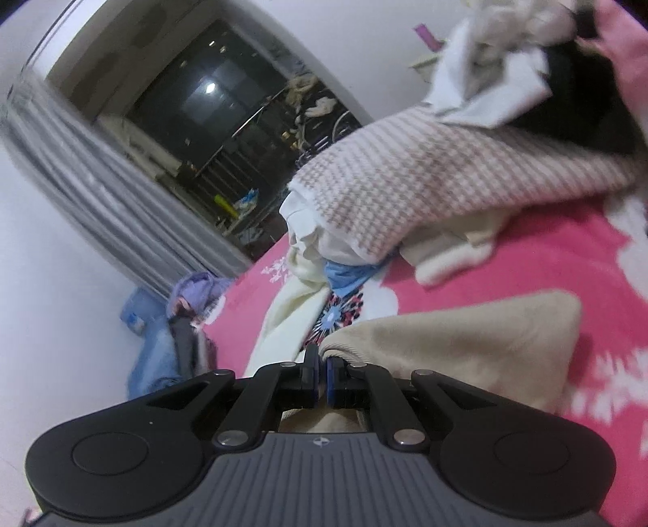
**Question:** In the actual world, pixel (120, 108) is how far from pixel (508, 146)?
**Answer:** 348.7 cm.

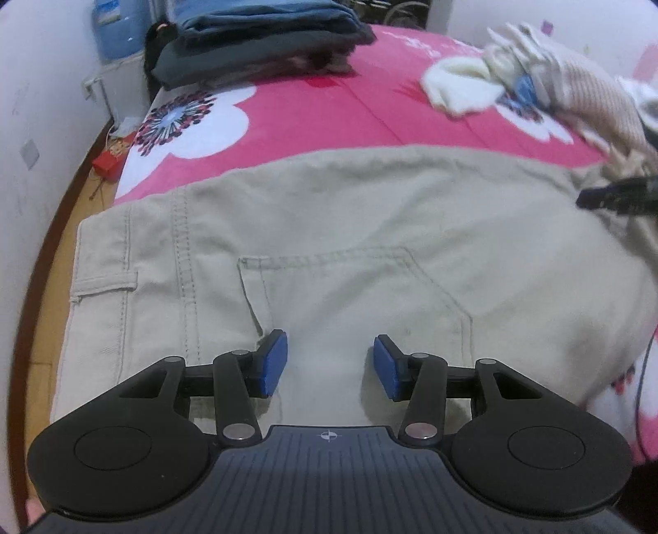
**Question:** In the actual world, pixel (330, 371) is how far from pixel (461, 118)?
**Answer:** 36.9 cm.

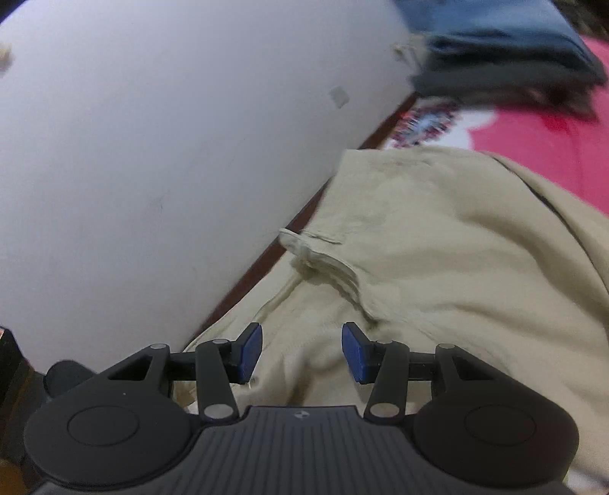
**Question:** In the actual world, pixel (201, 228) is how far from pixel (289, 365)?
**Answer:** 81.4 cm.

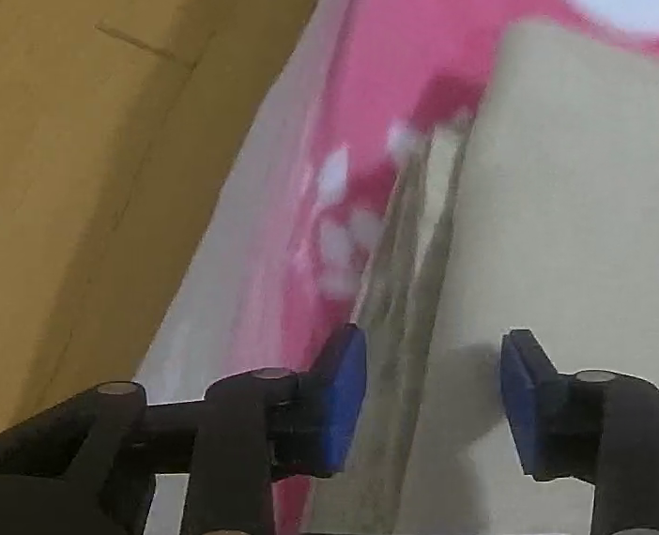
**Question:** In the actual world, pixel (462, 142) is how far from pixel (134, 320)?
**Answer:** 53.6 cm.

